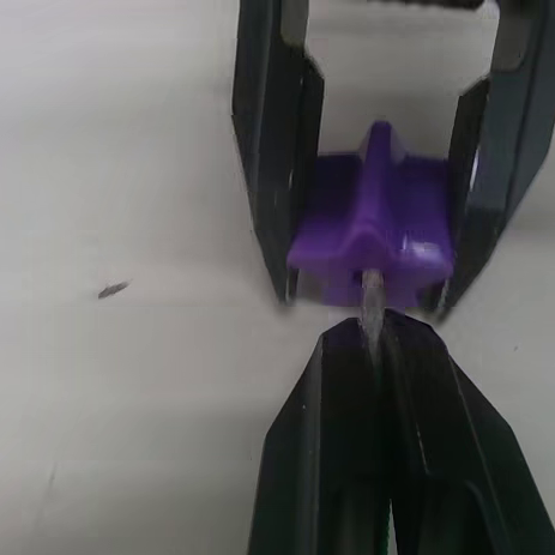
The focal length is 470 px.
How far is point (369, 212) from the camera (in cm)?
8.8
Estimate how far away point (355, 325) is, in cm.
8.2
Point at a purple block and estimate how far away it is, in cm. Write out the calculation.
Pixel: (376, 221)
Edges: (303, 211), (449, 217)
Size in the image = sqrt((449 - 303)^2 + (217 - 211)^2) = 146 px
Actual size ≈ 2.9 cm
Depth = focal length * actual size / size in the image = 470 * 2.9 / 146 = 9.3 cm
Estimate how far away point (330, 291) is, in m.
0.101
